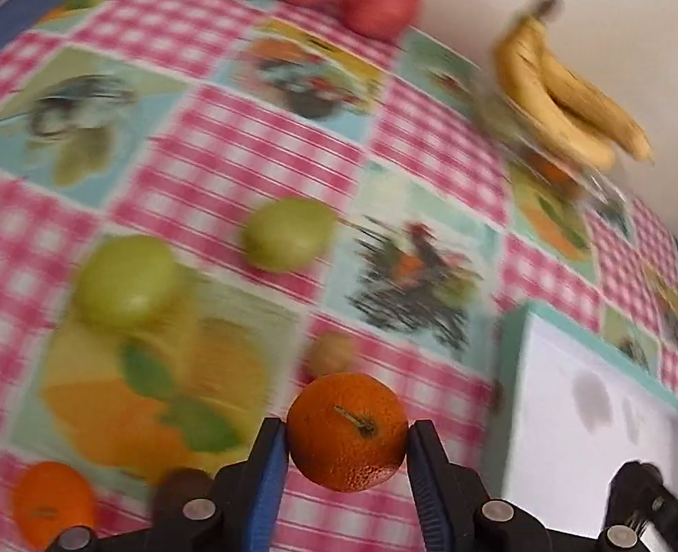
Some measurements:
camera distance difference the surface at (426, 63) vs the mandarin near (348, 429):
11.3 in
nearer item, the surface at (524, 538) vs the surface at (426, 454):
The surface at (524, 538)
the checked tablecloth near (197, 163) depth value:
9.2 in
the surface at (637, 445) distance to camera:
11.3 in
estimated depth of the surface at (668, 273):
18.1 in
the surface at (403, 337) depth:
9.4 in
